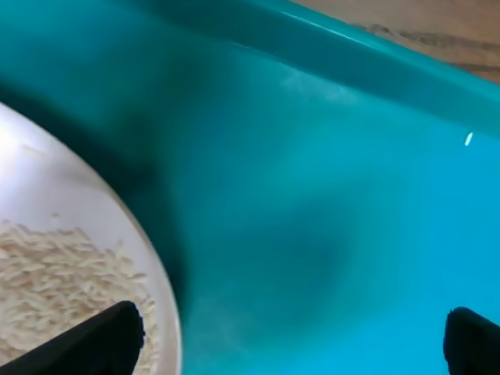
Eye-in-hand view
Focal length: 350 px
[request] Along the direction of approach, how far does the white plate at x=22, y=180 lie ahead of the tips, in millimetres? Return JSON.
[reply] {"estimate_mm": 37}
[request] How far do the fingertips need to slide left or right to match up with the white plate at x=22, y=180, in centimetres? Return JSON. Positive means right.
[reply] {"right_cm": -9}
